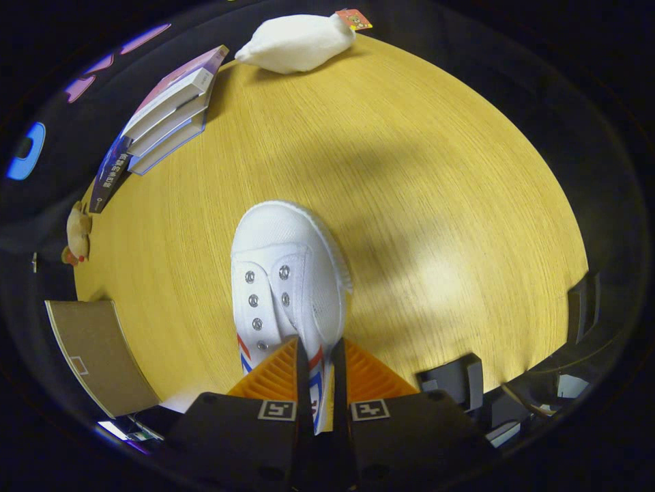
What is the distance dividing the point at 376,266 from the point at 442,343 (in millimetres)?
92

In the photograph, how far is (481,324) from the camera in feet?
0.461

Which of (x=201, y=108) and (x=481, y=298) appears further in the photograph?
(x=201, y=108)

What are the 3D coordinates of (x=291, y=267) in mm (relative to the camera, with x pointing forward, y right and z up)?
(139, -23, -15)

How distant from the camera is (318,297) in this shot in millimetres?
133

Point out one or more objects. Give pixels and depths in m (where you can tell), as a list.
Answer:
- wooden table (427,204): 0.166 m
- small brown stuffed toy (78,236)
- white canvas shoe (284,273): 0.141 m
- white plush toy (297,42)

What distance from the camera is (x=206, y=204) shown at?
0.228 meters

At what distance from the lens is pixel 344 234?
0.592 feet

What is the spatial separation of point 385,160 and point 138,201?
385mm

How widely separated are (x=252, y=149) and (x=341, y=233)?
0.155 metres

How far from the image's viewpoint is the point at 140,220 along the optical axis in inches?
10.43

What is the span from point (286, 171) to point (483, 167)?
18.7 centimetres

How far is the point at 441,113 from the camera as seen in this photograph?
0.171m

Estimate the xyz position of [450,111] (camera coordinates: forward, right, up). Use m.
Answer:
(0.169, 0.131, 0.165)

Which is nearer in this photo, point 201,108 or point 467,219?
point 467,219

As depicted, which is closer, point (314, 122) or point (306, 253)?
point (306, 253)

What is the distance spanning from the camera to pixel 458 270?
15.2cm

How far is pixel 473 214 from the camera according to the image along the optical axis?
0.154m
